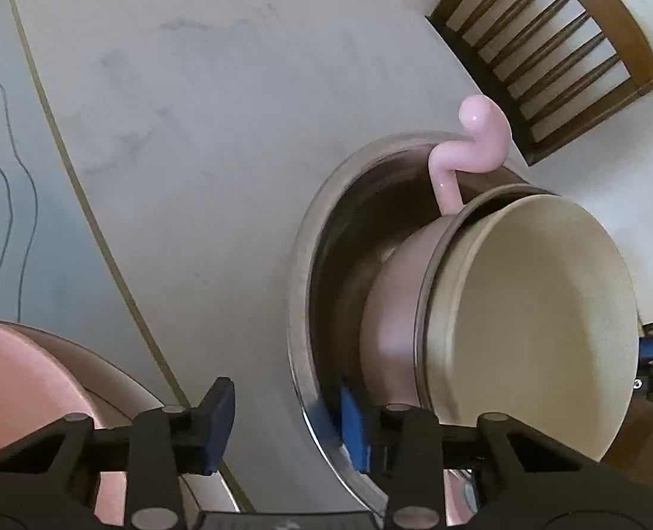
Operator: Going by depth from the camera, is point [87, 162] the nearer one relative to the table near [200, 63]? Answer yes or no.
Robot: Yes.
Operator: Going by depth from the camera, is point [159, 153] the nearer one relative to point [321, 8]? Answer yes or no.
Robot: Yes.
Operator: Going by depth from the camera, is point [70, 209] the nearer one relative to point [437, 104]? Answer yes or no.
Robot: Yes.
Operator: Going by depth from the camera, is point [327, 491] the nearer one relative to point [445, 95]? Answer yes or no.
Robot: Yes.
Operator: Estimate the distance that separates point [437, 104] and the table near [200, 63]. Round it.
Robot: Approximately 0.17 m.
